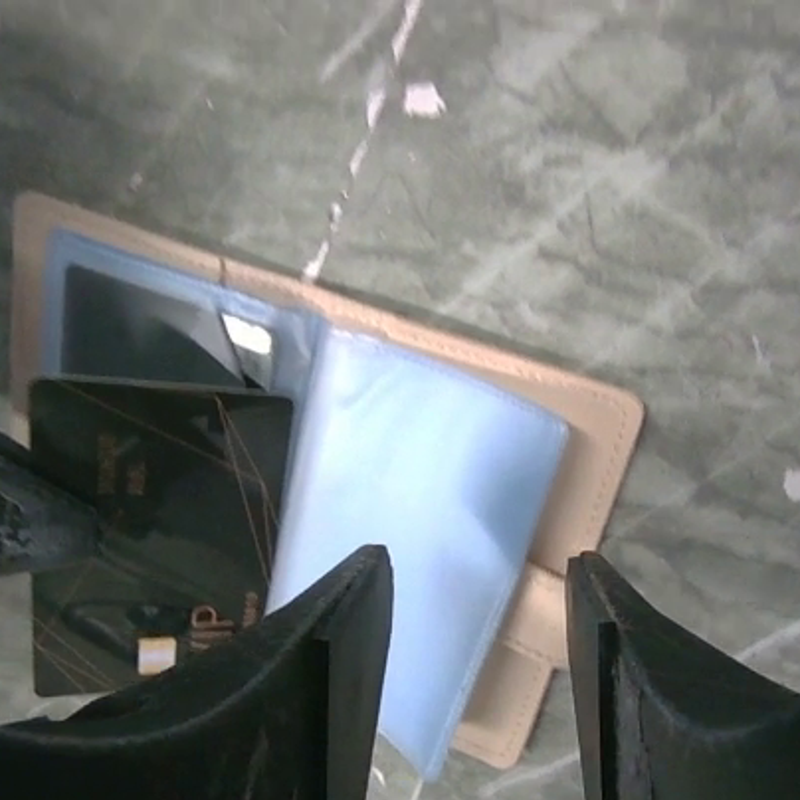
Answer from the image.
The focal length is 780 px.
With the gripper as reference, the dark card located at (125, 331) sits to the left.
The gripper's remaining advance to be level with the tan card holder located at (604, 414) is 4 centimetres.
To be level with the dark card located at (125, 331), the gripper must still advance 6 centimetres.
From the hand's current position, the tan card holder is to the right.
